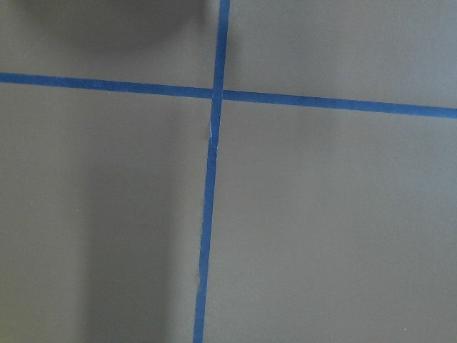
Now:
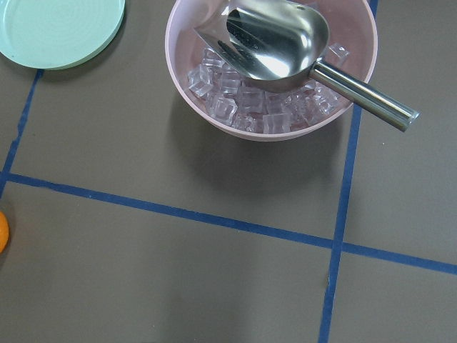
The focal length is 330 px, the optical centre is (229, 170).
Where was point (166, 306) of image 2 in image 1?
[41, 181]
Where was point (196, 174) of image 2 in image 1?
[51, 33]
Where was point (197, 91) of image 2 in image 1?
out of view
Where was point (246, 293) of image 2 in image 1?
[125, 156]
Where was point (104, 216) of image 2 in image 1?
out of view
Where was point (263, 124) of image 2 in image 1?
out of view
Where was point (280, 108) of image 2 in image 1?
out of view
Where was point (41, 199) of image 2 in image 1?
out of view
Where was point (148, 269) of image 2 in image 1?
[13, 145]
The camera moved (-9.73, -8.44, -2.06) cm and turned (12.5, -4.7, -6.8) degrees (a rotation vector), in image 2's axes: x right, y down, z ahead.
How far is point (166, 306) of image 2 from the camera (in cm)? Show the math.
Same point in image 1: (41, 181)
Lens distortion: small
With the camera's turn undone = (41, 181) rotated by (-12.5, 4.7, 6.8) degrees = (67, 232)
Shift in x = 67 - 166 = -99 px
Pixels from centre = 67 - 229 = -162 px
Depth = (focal length * move right - pixels from centre * move ahead) / shift = (330 * (-9.73) - (-162) * (-2.06)) / (-99) = (-3210.9 - 333.72) / (-99) = -3544.62 / (-99) = 35.8 cm
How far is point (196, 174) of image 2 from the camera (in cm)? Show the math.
Same point in image 1: (51, 33)
Lens distortion: small
With the camera's turn undone = (51, 33) rotated by (-12.5, 4.7, 6.8) degrees = (106, 99)
Shift in x = 106 - 196 = -90 px
Pixels from centre = 106 - 229 = -123 px
Depth = (focal length * move right - pixels from centre * move ahead) / shift = (330 * (-9.73) - (-123) * (-2.06)) / (-90) = (-3210.9 - 253.38) / (-90) = -3464.28 / (-90) = 38.5 cm
